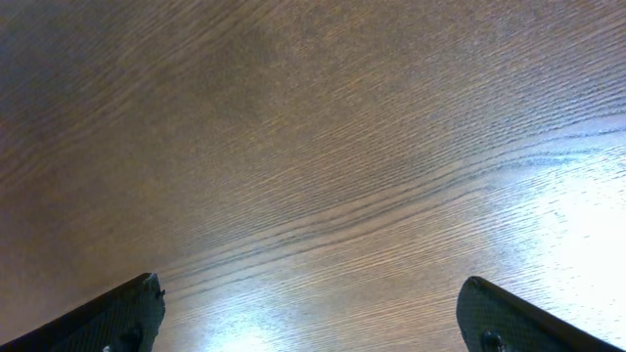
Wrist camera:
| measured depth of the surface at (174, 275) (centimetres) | 29.8 |
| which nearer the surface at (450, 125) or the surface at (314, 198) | surface at (450, 125) |
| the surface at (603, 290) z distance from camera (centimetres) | 21.5 |
